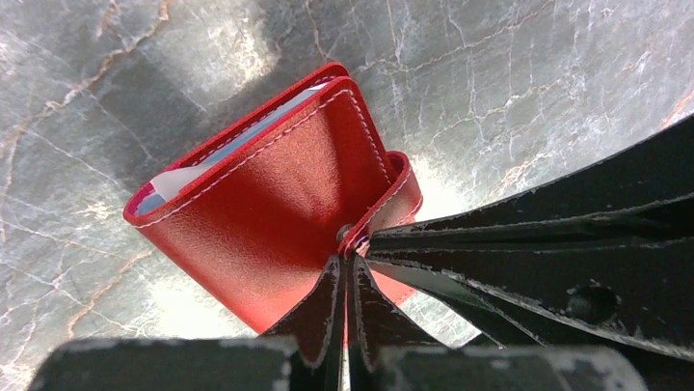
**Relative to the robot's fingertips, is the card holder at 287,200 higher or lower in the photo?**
Higher

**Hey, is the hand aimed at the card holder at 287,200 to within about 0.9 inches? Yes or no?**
No

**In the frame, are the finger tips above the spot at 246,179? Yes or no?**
No

